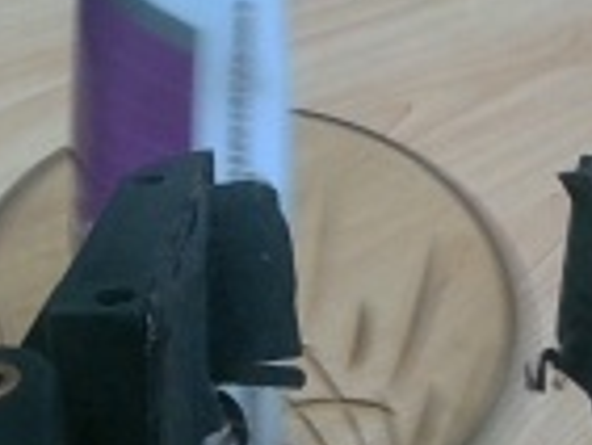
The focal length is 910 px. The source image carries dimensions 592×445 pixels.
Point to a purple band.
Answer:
[136,98]

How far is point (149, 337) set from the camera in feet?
0.24

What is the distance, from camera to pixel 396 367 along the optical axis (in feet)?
0.75

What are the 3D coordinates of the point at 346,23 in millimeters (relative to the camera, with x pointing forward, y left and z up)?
(359, -20, 79)

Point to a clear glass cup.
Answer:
[375,329]

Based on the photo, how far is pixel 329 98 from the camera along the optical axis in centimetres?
32.4

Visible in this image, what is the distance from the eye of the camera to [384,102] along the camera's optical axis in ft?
1.07

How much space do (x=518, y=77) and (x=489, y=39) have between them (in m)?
0.02

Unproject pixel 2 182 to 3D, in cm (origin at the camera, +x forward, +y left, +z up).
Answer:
(27.7, 8.9, 1.2)

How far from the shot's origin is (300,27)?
353mm

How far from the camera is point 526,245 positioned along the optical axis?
0.28 meters

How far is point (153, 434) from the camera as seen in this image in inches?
2.96

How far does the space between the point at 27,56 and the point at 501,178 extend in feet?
0.56

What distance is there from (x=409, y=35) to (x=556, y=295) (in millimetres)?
133

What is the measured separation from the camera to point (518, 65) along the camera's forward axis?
13.77 inches
